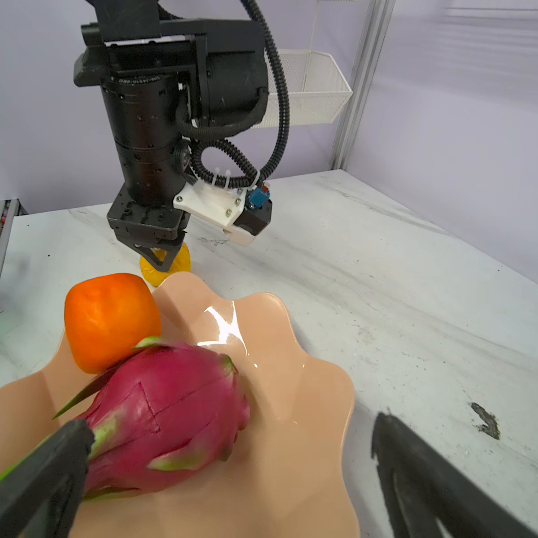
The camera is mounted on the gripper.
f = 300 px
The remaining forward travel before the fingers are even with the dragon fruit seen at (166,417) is 6 cm.
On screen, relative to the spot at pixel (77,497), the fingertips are higher.
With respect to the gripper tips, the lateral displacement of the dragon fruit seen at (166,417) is 3 cm left.
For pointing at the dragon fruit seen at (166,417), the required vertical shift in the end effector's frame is down.
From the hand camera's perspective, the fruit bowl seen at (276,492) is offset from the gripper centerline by 14 cm down.
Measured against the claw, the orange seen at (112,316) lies left.
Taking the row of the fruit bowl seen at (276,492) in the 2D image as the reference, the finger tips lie above it.
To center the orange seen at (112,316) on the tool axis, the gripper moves 8 cm left and 5 cm down.
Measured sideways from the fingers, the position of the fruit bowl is 4 cm right.
